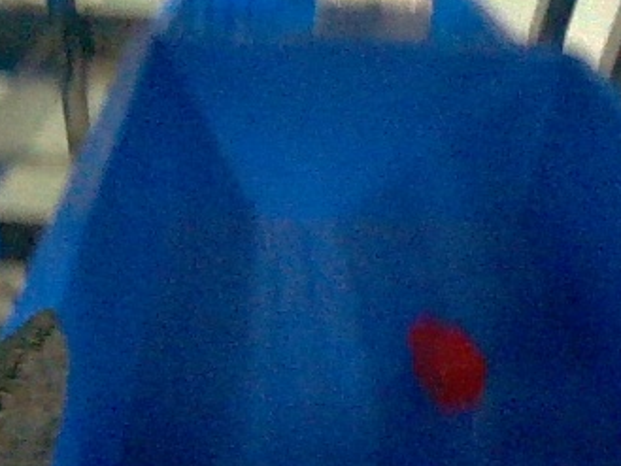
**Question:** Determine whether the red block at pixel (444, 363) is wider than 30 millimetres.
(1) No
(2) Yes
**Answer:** (2)

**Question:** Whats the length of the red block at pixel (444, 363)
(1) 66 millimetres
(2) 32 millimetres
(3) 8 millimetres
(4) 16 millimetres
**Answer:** (1)

